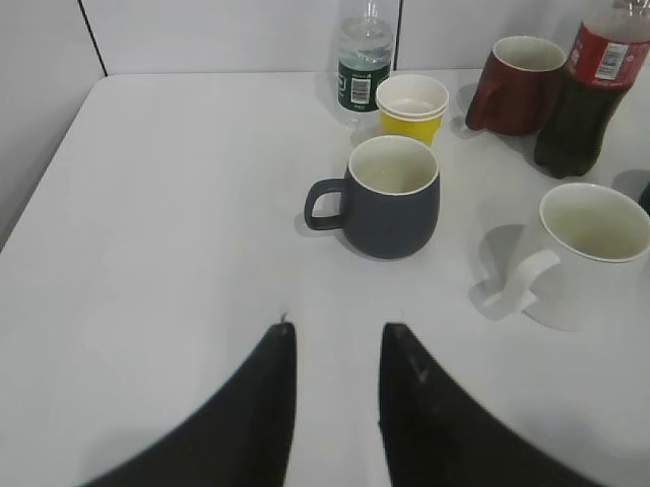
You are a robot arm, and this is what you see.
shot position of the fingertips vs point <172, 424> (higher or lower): higher
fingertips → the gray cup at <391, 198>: 0.28 meters
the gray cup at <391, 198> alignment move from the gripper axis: 0.05 meters to the right / 0.04 meters down
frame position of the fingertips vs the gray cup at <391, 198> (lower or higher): lower
